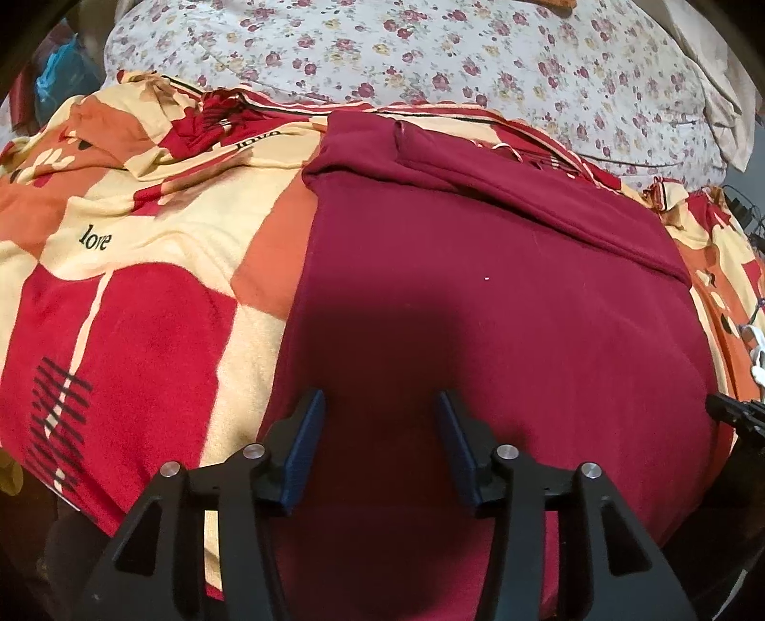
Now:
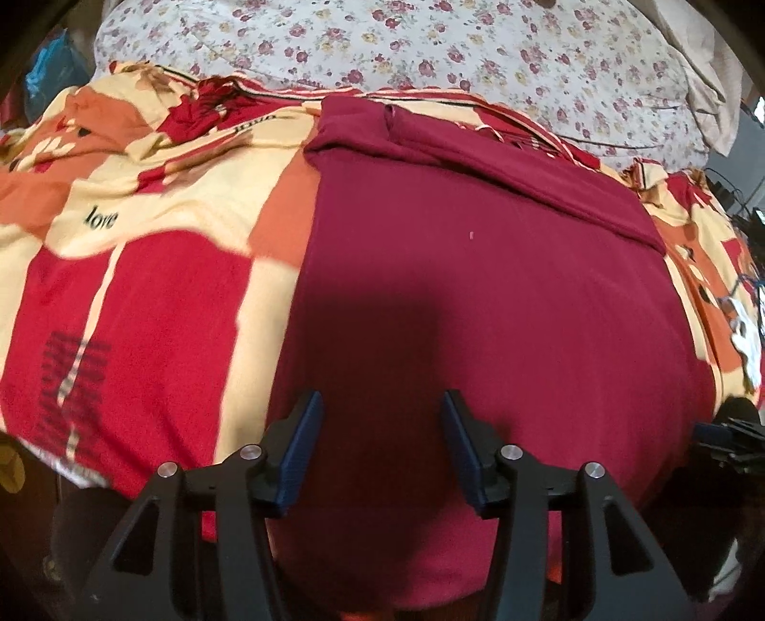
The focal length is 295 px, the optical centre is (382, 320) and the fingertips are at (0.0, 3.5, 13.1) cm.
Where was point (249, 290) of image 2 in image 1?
[234, 331]
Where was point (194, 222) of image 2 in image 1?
[180, 254]
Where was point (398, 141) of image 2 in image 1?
[407, 163]
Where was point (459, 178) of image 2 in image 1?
[474, 205]
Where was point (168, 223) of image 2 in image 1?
[154, 253]
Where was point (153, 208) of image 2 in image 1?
[144, 233]
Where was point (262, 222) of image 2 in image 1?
[250, 258]
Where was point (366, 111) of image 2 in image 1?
[375, 128]
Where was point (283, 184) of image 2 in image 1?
[278, 212]
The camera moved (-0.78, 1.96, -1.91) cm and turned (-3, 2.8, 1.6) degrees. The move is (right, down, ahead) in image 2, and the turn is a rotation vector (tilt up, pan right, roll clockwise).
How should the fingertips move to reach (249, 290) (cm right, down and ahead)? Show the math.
Match in image 1: (234, 331)
Lens distortion: too large to triangulate
Estimated depth ≈ 14.5 cm
Right of the camera ≈ -7.1 cm
Down from the camera ≈ -1.6 cm
From the fingertips = (right, down, depth) - fingertips = (-7.1, -1.6, 14.5) - (0.0, 3.5, 13.1) = (-7.1, -5.1, 1.4) cm
Would the fingertips close on that exact spot? no
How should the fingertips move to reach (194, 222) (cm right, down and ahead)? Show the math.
Match in image 1: (180, 254)
Lens distortion: large, but it has little effect on this depth
With the camera's turn undone = (180, 254) rotated by (3, -2.8, -1.6) degrees = (153, 241)
Parallax in x = 153 - 194 = -41 px
Pixels from centre = 153 - 382 = -229 px
Depth = (focal length * move right - pixels from centre * move ahead) / parallax = (295 * (-0.78) - (-229) * (-1.91)) / (-41) = (-230.1 - 437.39) / (-41) = -667.49 / (-41) = 16.3 cm
Right of the camera ≈ -12.8 cm
Down from the camera ≈ -6.7 cm
From the fingertips = (right, down, depth) - fingertips = (-12.8, -6.7, 16.3) - (0.0, 3.5, 13.1) = (-12.8, -10.2, 3.2) cm
Would the fingertips close on that exact spot? no
